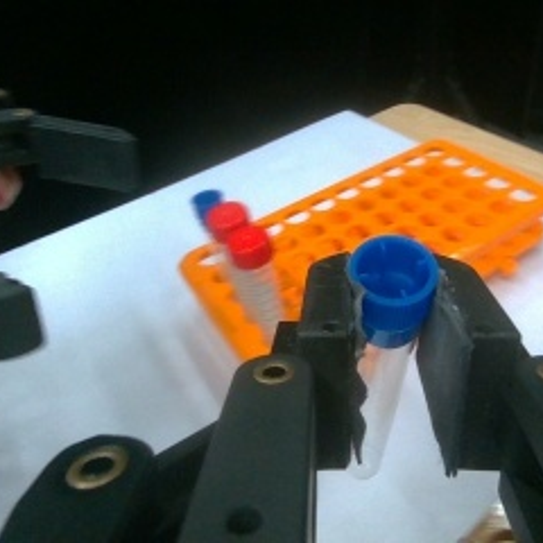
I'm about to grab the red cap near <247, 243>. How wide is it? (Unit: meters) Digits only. 0.019
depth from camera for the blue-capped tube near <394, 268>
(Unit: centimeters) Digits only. 8.3
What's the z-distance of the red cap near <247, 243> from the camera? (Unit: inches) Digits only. 8.5
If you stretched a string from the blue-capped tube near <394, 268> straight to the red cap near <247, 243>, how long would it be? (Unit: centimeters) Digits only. 14.3
